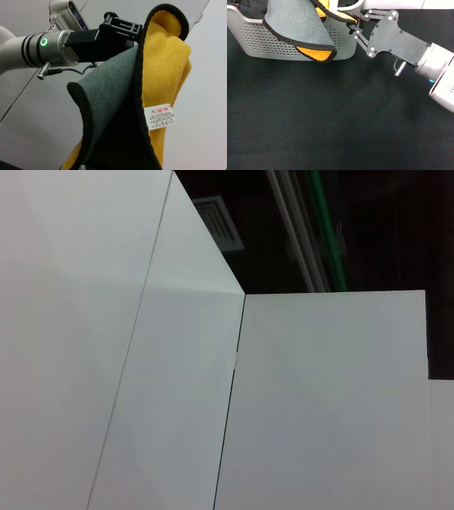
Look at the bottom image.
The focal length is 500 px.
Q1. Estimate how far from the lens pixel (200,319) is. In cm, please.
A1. Approximately 93.9 centimetres.

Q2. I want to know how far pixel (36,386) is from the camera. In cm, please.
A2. Roughly 52.7 centimetres from the viewpoint.

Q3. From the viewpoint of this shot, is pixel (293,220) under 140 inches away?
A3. Yep.

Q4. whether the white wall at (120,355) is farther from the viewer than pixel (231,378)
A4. Nope.

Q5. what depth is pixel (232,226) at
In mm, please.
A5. About 2947 millimetres.

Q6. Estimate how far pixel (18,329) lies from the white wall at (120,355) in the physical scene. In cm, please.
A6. That's roughly 19.0 centimetres.

